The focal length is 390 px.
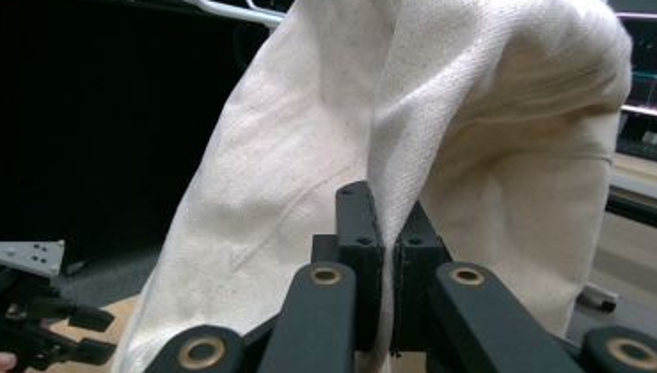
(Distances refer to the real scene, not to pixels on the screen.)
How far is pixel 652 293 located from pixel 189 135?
163.1 centimetres

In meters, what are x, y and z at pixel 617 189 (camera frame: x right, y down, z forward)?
(0.854, 0.008, 1.110)

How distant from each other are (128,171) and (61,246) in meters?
1.078

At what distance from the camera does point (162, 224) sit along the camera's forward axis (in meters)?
1.559

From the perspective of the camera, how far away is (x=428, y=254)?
79 mm

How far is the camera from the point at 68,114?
1159 millimetres

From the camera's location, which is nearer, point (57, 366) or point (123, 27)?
point (57, 366)

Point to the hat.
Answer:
(460,111)

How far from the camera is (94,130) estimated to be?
122.8 cm

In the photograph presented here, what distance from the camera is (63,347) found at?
1.191ft

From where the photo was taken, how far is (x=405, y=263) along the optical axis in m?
0.080

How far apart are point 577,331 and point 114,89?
192.6cm

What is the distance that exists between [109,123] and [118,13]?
13.22 inches

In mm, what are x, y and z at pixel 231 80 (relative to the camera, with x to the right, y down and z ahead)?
(-363, -397, 1464)

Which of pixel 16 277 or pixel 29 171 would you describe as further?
pixel 29 171

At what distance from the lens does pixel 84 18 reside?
107.5 cm

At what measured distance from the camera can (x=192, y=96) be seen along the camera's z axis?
1391mm

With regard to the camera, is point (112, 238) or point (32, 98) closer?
point (32, 98)
